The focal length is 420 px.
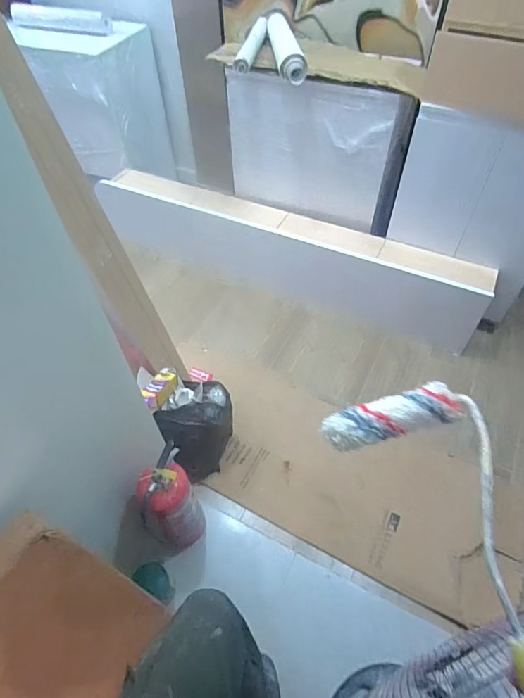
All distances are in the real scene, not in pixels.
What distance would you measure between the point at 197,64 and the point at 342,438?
2696 mm

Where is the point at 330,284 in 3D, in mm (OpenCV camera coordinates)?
(347, -326, 2111)

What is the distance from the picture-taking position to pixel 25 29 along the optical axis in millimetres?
2157

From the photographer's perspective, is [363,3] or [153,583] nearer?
[153,583]

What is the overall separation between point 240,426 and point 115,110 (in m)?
1.792

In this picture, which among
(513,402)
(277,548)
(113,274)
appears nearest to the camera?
(113,274)

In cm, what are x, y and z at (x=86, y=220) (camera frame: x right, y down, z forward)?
(-41.6, -30.4, 98.8)

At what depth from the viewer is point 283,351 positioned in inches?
77.47

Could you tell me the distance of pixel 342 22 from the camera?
5.745 feet

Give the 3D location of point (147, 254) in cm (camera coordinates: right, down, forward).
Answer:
(-64.9, -53.7, 236.7)

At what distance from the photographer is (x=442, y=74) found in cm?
138.8

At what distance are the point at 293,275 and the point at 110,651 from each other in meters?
1.756

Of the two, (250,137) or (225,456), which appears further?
(250,137)

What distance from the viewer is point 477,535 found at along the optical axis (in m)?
1.395

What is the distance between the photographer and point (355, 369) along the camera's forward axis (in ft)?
6.126

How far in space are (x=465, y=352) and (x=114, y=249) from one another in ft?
4.981

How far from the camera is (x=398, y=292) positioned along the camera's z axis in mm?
1954

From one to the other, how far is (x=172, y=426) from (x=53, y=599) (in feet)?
2.081

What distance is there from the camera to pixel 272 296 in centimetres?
221.9

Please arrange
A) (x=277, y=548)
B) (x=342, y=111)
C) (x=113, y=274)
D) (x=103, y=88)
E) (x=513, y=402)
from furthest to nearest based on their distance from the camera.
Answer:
(x=103, y=88) > (x=513, y=402) > (x=342, y=111) > (x=277, y=548) > (x=113, y=274)

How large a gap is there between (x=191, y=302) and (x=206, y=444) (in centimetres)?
117.9

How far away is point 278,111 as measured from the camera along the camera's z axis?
169.5 centimetres

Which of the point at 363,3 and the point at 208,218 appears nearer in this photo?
the point at 363,3
